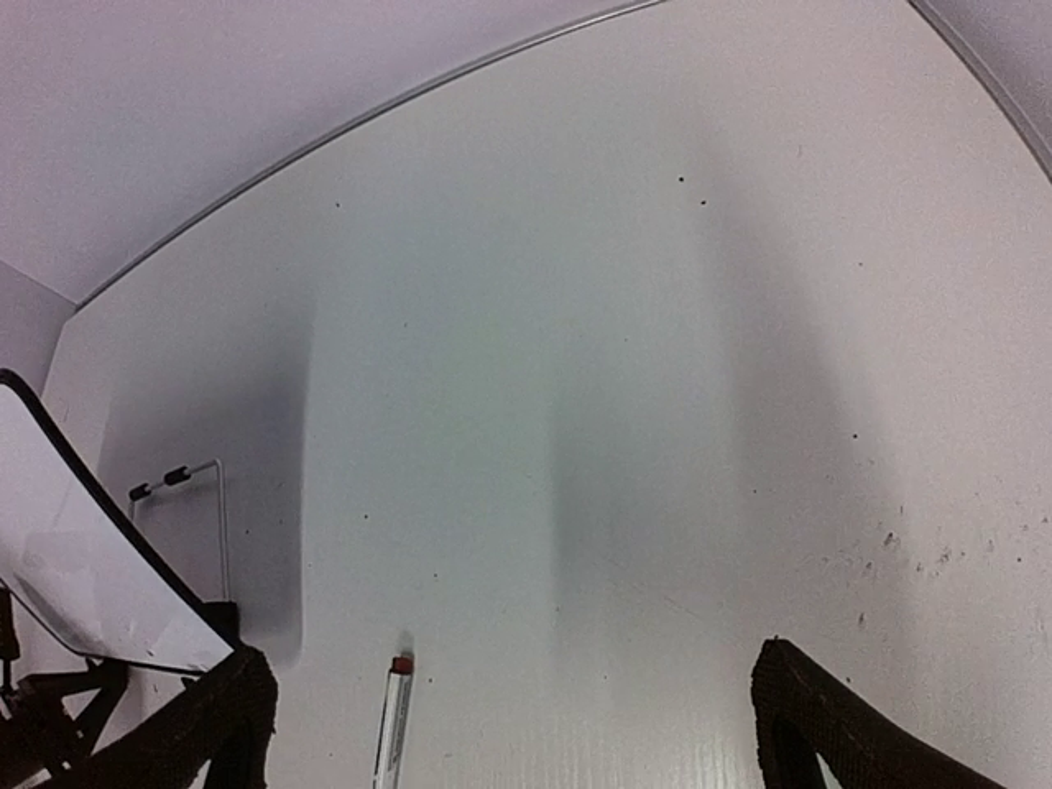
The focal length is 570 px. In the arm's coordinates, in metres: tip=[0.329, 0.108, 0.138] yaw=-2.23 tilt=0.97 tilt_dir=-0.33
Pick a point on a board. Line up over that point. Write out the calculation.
Board: at (83, 567)
Going straight down, the gripper lands at: (668, 652)
Offset right in the picture ~ -0.301 m
Offset up in the picture ~ 0.024 m
Picture right, in the arm's axes = (cos(yaw), sin(yaw)) = (cos(-2.23), sin(-2.23)) = (-0.612, -0.790)
Picture up, in the arm's axes = (-sin(yaw), cos(yaw)) = (0.790, -0.612)
Move = offset right * picture right + offset up * picture up = -0.301 * (-0.612, -0.790) + 0.024 * (0.790, -0.612) = (0.203, 0.223) m
New position = tip + move = (0.329, 0.108) + (0.203, 0.223) = (0.532, 0.331) m
Distance to move = sqrt(0.203**2 + 0.223**2) = 0.302 m
Lined up before the move (within 0.02 m)? 0.302 >= 0.02, so no
